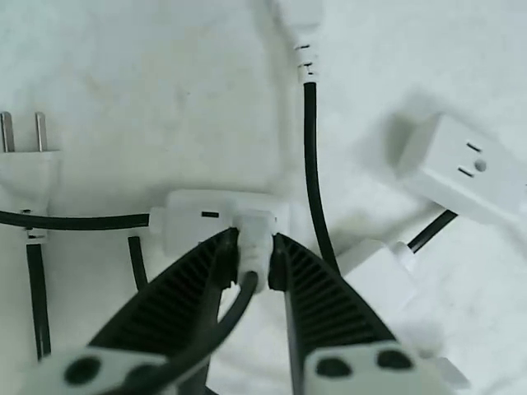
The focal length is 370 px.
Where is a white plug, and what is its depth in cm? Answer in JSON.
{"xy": [251, 241], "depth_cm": 12.8}
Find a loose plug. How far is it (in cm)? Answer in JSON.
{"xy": [30, 165], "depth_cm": 16.1}
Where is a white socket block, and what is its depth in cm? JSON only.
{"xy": [194, 217], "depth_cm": 16.3}
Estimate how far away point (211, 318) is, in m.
0.103
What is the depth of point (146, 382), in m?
0.069
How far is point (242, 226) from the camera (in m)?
0.137
